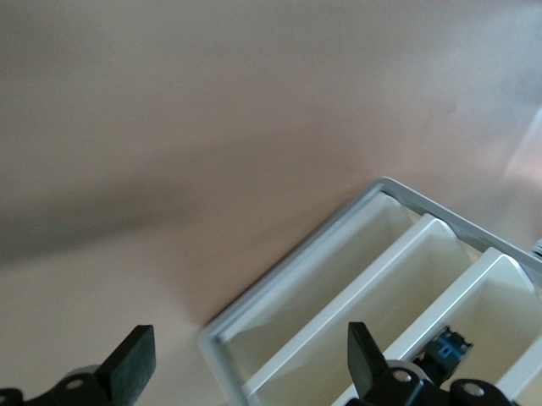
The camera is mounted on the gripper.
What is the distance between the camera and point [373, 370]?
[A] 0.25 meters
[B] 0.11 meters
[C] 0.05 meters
[B] 0.11 meters
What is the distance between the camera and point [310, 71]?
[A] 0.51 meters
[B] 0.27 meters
[B] 0.27 meters
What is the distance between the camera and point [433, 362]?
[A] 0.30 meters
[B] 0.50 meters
[A] 0.30 meters
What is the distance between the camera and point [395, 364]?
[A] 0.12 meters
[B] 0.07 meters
[A] 0.12 meters
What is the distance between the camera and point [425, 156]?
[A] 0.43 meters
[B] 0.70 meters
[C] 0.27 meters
[A] 0.43 meters
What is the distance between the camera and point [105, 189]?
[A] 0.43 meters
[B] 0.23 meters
[B] 0.23 meters
